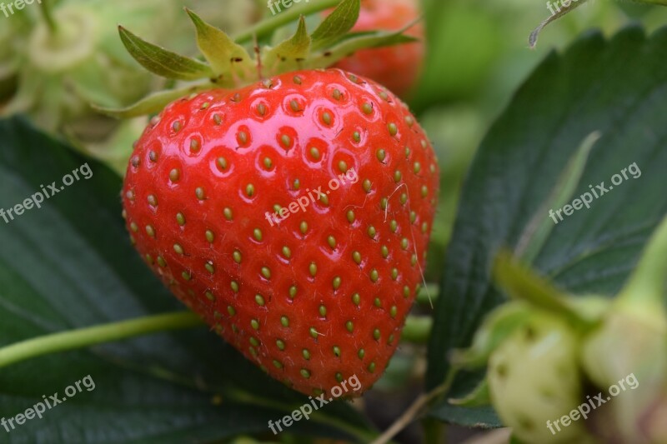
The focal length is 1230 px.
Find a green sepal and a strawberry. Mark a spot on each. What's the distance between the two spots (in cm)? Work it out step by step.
Green sepal: pixel (151, 102), depth ≈ 13.9 cm
Strawberry: pixel (285, 207), depth ≈ 13.0 cm
Difference in the image plane ≈ 2.0 cm
Depth difference = 13.9 − 13.0 = 0.9 cm
Distance = √(difference in the image plane² + depth difference²) = √(2.0² + 0.9²) = 2.2 cm
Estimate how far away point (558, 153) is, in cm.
15.8
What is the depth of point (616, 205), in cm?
15.2
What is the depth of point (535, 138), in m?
0.159
